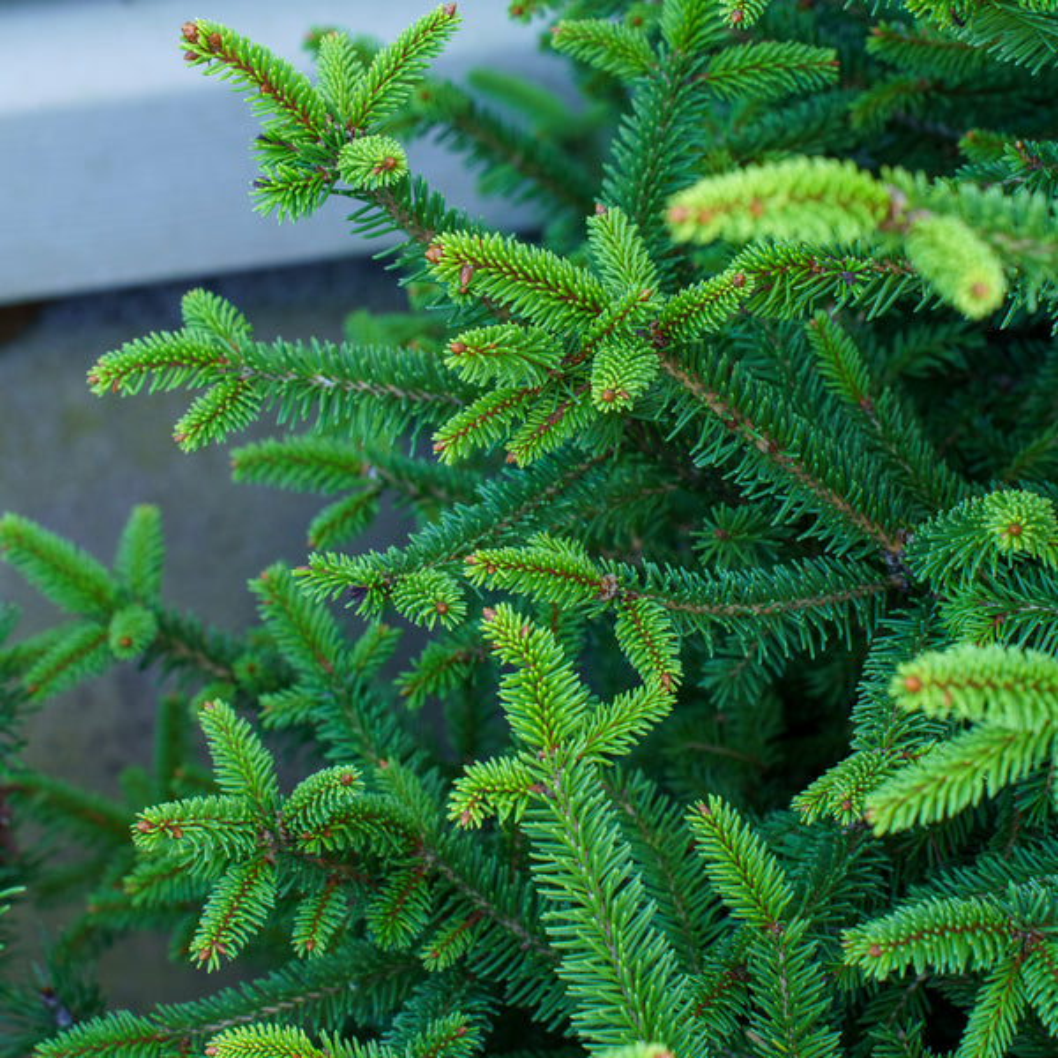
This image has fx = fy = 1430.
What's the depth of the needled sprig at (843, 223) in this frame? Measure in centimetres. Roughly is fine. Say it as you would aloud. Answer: thirty-four centimetres
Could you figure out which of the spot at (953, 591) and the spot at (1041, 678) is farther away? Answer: the spot at (953, 591)
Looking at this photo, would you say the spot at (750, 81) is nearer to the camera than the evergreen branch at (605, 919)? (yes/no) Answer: no
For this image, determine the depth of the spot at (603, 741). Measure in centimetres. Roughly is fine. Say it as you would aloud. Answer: forty-five centimetres
